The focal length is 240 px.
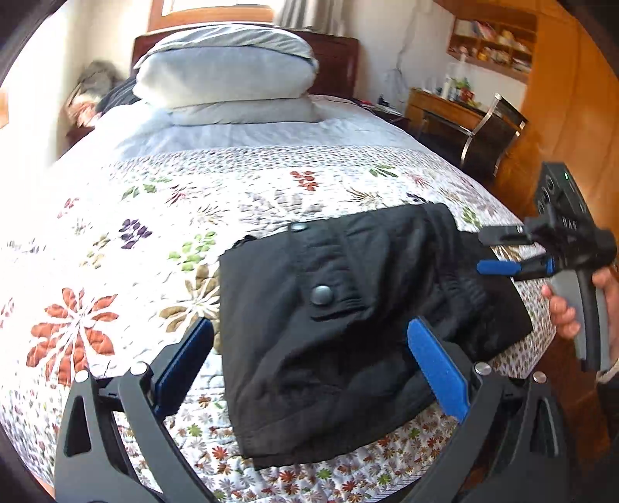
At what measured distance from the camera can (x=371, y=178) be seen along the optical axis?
22.51 inches

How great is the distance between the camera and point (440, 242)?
0.701ft

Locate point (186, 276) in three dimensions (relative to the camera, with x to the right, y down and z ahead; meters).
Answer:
(-0.164, 0.028, 0.281)

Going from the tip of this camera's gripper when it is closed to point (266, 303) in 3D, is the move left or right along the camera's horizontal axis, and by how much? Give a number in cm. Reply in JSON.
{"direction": "left", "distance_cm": 3.6}

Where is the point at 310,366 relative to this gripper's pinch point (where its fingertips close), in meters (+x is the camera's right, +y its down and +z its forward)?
(0.000, 0.043, 0.020)

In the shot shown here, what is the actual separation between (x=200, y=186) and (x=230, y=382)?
436mm

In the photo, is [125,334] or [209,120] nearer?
[125,334]

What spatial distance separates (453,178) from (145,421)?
0.886m

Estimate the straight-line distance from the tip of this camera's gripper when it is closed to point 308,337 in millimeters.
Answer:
37

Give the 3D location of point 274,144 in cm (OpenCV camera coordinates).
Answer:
(-11.8, -35.6, 70.6)

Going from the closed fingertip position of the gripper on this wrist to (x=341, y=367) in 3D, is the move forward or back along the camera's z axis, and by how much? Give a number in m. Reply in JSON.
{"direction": "forward", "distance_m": 0.025}

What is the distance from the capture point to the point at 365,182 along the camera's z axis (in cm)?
55.1

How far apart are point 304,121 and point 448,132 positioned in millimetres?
1059

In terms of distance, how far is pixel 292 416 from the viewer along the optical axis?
131 millimetres

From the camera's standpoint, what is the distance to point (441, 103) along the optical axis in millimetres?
1635

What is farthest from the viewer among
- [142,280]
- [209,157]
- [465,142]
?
[465,142]

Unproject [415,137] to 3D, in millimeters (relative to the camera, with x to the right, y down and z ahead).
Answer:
(737, -825, 1416)

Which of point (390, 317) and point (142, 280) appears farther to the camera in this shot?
point (142, 280)

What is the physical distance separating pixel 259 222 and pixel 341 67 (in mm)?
1890

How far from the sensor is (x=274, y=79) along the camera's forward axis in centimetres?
72.0

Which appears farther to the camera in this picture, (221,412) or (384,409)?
(221,412)

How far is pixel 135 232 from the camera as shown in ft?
1.063

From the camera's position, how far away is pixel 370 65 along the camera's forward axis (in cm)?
163.7

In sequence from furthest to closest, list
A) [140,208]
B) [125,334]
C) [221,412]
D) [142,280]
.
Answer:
[140,208]
[142,280]
[125,334]
[221,412]

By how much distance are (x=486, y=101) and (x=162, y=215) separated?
116.50 inches

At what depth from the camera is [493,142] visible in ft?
3.512

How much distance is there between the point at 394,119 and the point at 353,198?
5.746ft
